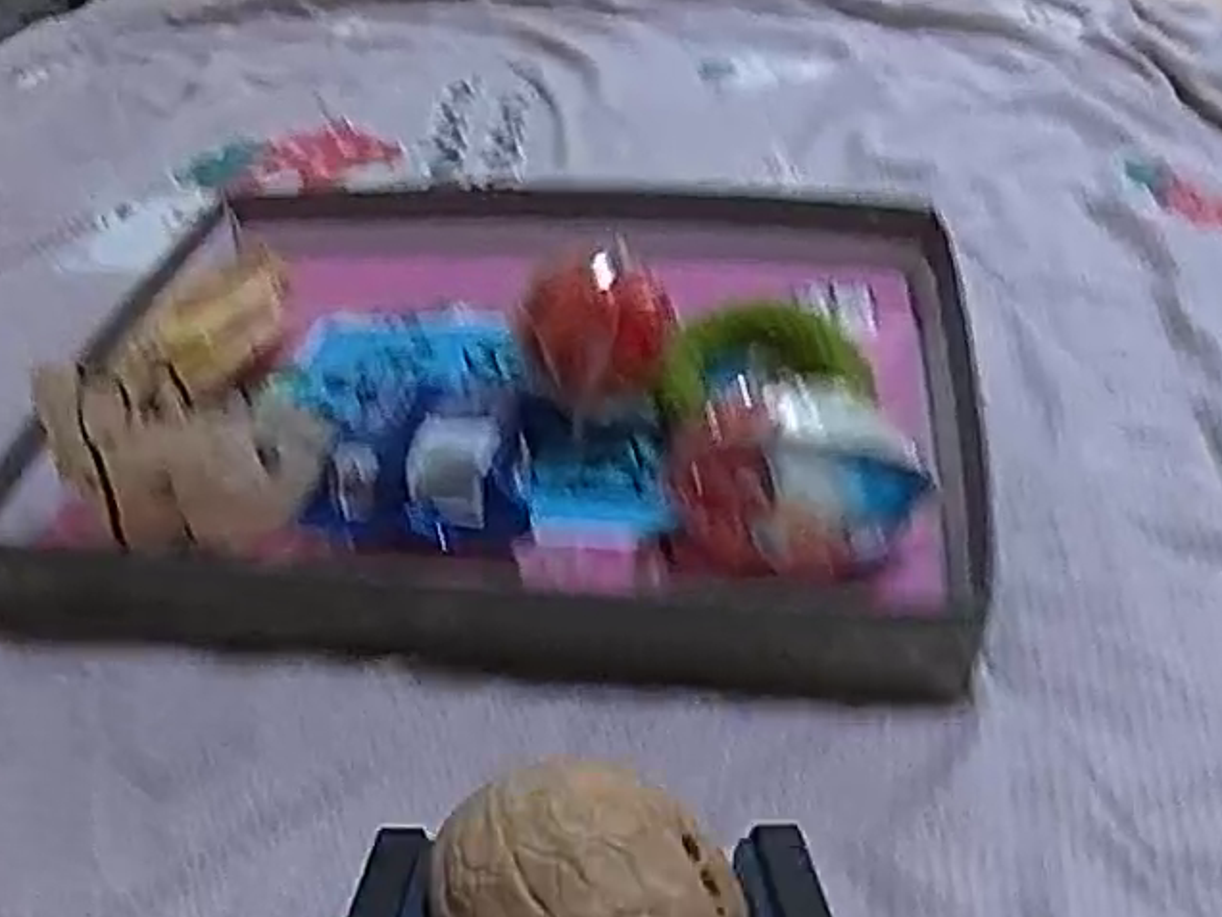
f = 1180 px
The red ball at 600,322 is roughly 4.7 centimetres across.
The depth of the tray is 28.4 centimetres.
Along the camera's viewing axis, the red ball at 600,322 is 34.4 centimetres out.
